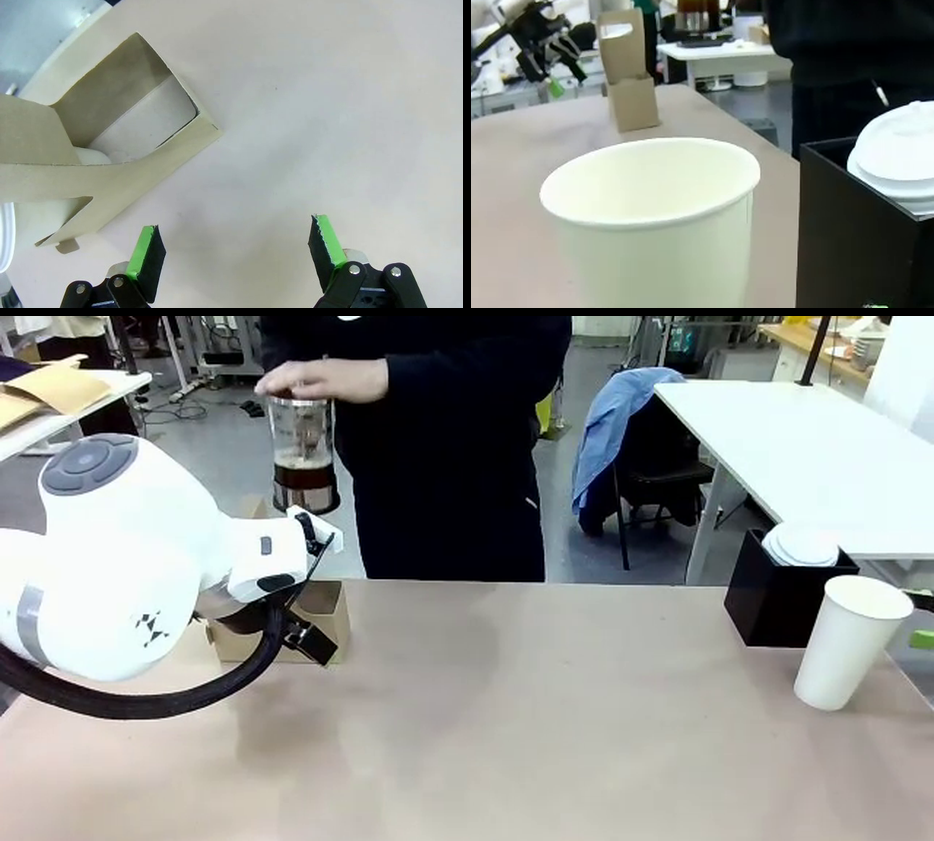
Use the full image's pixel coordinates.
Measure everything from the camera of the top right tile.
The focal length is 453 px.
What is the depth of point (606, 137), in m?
0.806
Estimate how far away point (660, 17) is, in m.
4.379
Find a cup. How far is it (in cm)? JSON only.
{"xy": [658, 284], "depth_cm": 15.5}
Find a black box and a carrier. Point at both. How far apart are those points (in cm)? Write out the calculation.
Black box: pixel (916, 271), depth ≈ 18.3 cm
Carrier: pixel (624, 66), depth ≈ 86.2 cm
Difference across the image ≈ 41.2 cm
Depth difference = 86.2 - 18.3 = 67.9 cm
Total distance = √(difference across the image² + depth difference²) = √(41.2² + 67.9²) = 79.4 cm
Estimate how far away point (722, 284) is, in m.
0.169
